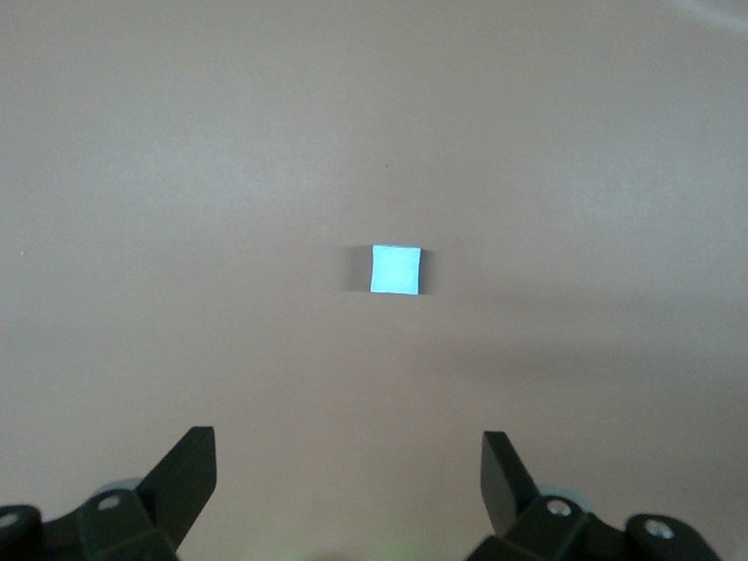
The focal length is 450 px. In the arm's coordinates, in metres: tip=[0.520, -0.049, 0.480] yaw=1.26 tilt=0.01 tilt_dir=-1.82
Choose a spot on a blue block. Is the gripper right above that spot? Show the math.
Blue block: pixel (395, 268)
Spot straight below the gripper: (375, 299)
Gap right in the image ≈ 0.028 m
Gap up in the image ≈ 0.047 m
Image right, in the arm's axes = (cos(yaw), sin(yaw)) = (cos(1.26), sin(1.26)) = (0.306, 0.952)
Image up, in the arm's axes = (-sin(yaw), cos(yaw)) = (-0.952, 0.306)
Move = gap right × image right + gap up × image up = 0.028 × (0.306, 0.952) + 0.047 × (-0.952, 0.306) = (-0.036, 0.041) m
New position = tip + move = (0.520, -0.049) + (-0.036, 0.041) = (0.484, -0.008) m
Length of the move = √((-0.036)² + 0.041²) = 0.055 m
Lined up (within 0.02 m)? 0.055 ≥ 0.02, so no
